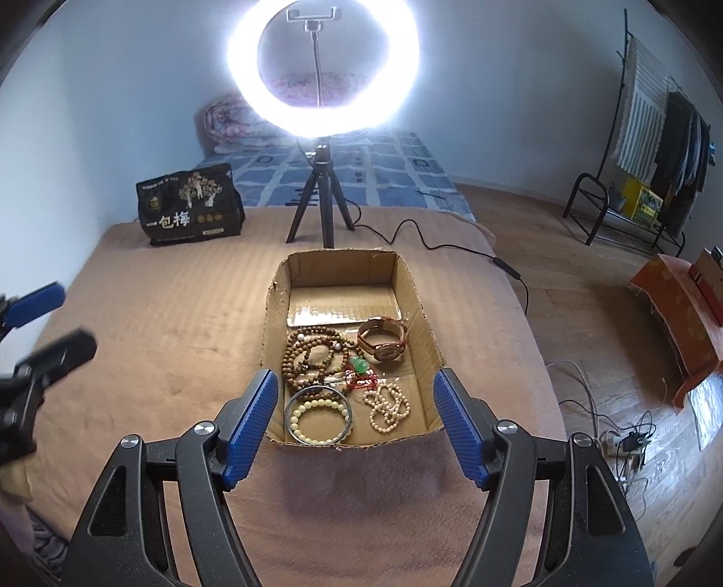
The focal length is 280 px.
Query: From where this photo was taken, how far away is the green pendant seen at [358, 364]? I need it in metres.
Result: 0.320 metres
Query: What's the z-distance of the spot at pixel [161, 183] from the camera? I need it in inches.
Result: 16.9 inches
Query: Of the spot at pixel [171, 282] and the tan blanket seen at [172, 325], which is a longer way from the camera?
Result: the spot at pixel [171, 282]
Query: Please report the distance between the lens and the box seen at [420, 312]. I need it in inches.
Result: 12.7 inches
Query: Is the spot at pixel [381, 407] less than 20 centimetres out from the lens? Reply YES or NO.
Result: NO
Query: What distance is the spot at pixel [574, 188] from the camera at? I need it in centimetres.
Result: 126.0 centimetres
